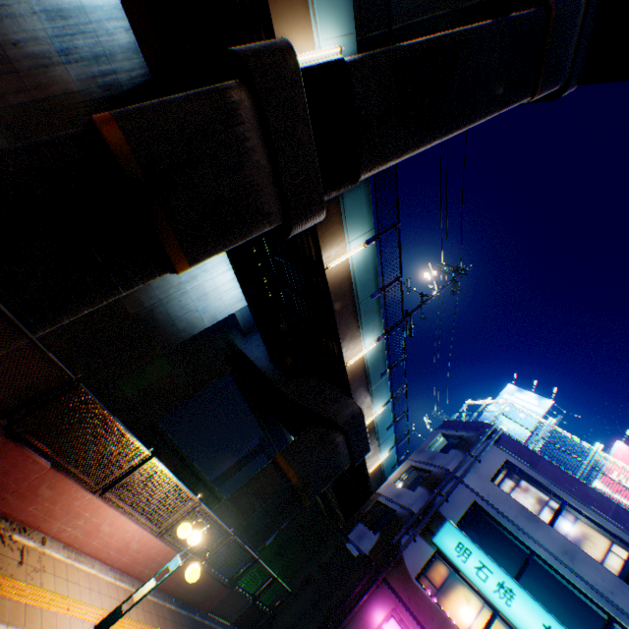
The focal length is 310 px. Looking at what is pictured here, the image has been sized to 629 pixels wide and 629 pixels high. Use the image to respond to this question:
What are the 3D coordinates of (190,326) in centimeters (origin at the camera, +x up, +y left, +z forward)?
(-72, 729, 1845)

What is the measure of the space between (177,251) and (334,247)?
5542 mm

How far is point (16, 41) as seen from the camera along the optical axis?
10.6 metres

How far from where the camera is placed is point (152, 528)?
7.76 m

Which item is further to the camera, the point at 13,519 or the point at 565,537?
the point at 565,537

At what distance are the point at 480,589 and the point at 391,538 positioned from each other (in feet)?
12.6

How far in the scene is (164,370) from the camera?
68.6 ft

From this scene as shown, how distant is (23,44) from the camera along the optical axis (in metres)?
10.7

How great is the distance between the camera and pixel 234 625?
40.6 feet

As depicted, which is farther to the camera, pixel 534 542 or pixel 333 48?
pixel 534 542

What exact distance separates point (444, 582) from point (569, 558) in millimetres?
5279

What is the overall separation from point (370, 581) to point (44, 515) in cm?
1372

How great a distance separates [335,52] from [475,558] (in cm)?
1958

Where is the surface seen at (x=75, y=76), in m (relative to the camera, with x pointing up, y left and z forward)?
(8.89, 8.92, 11.73)

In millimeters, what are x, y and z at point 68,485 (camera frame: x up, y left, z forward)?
(-3272, 4724, 6035)

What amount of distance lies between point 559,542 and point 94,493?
18.0 meters

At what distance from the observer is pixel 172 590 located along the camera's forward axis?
30.1 ft

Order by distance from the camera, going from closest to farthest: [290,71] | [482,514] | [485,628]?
[290,71] → [485,628] → [482,514]

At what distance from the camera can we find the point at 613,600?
1213 centimetres

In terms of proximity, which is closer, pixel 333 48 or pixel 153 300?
pixel 333 48

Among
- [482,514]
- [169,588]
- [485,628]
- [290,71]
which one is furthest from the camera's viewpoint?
[482,514]

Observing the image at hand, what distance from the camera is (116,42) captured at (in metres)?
12.1

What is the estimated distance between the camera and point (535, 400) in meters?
20.4
